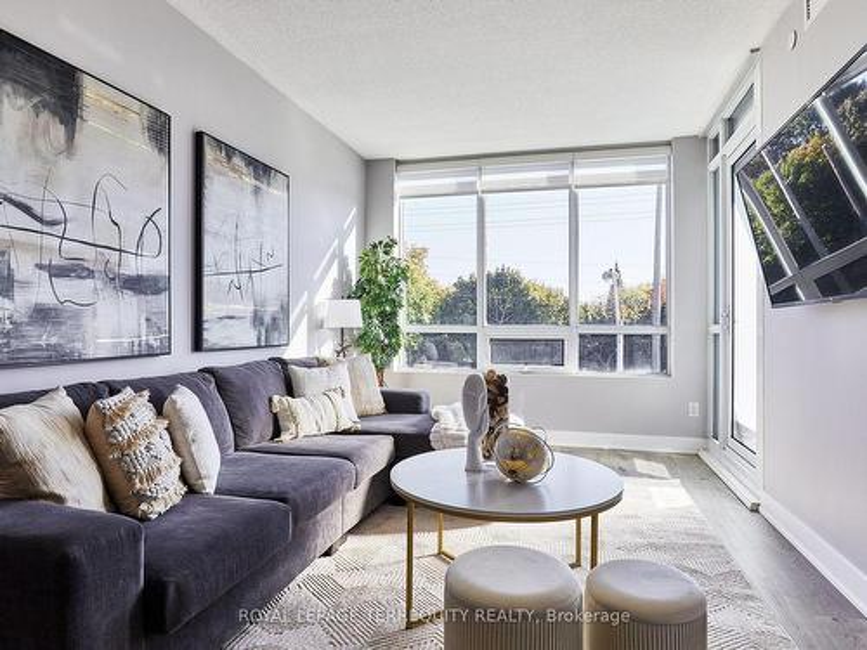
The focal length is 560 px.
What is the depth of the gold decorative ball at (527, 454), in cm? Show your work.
Edges: (492, 454), (554, 454)
Physical size ≈ 22.8 cm
Apparent size = 554 - 492 = 62 px
Depth = focal length × physical size / apparent size = 560 × 22.8 / 62 = 205.9 cm
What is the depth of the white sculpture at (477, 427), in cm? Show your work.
Edges: (472, 373), (479, 471)
Physical size ≈ 39.3 cm
Apparent size = √((479 - 472)² + (471 - 373)²) = 98 px
Depth = focal length × physical size / apparent size = 560 × 39.3 / 98 = 224.6 cm
